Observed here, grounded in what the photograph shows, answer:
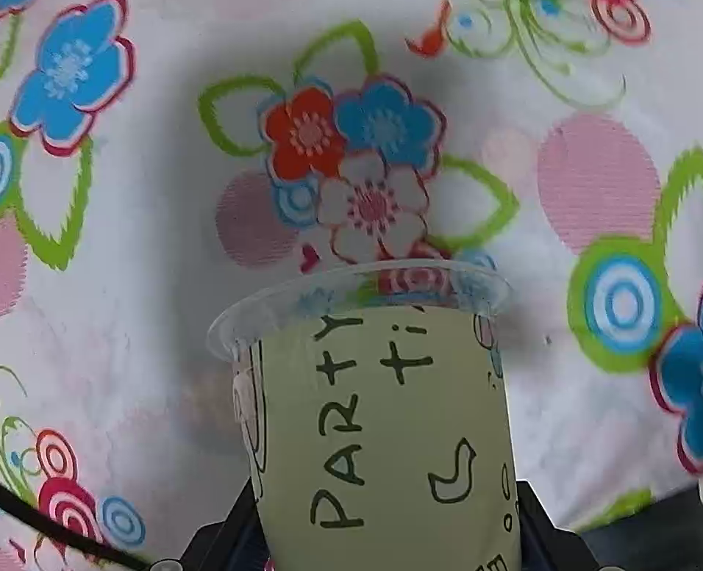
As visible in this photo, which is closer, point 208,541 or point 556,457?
point 208,541

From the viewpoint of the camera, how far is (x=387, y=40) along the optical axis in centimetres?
16.7

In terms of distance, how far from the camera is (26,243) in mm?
186

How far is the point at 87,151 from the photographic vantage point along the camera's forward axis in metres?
0.181

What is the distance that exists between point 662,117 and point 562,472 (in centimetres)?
16.3

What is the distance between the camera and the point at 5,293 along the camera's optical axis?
0.616 feet

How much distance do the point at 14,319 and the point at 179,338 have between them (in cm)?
10.5

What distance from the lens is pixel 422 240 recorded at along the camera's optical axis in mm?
167

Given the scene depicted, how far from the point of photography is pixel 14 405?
0.619 ft

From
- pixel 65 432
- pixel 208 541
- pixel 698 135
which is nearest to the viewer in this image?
pixel 208 541

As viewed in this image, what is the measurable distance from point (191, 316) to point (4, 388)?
13.2 cm

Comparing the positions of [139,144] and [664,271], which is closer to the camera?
[664,271]

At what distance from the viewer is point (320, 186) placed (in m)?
0.171

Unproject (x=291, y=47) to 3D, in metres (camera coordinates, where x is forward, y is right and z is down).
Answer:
(0.171, -0.026, -0.101)

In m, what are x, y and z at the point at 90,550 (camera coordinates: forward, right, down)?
(0.186, -0.148, 0.135)

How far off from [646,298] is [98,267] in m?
0.235

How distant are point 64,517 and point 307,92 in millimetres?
243

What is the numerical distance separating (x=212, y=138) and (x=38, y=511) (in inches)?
8.63

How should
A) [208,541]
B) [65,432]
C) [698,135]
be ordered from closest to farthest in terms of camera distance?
[208,541]
[698,135]
[65,432]

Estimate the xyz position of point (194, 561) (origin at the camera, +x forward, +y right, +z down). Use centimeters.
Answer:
(7.3, -3.2, 5.2)

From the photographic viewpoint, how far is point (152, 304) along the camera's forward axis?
179mm

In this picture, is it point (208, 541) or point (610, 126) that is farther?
point (610, 126)

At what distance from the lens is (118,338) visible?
0.181 m
